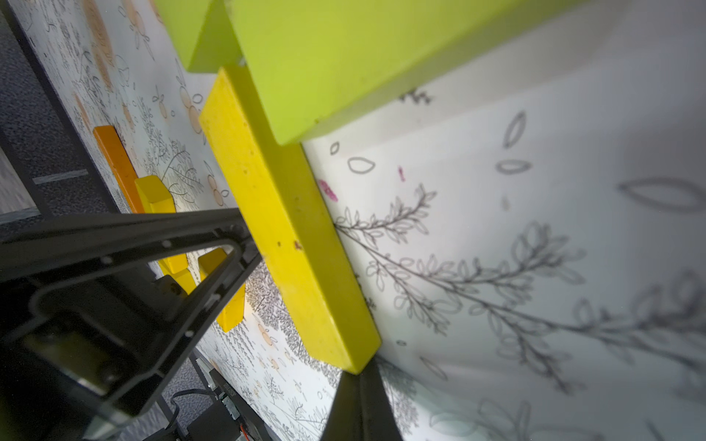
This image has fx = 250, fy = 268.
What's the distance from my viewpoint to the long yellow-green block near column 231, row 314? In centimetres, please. 17.3
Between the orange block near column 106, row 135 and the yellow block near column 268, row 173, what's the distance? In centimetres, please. 27.9
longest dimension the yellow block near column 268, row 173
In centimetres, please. 8.9
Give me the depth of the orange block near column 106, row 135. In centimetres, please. 23.4
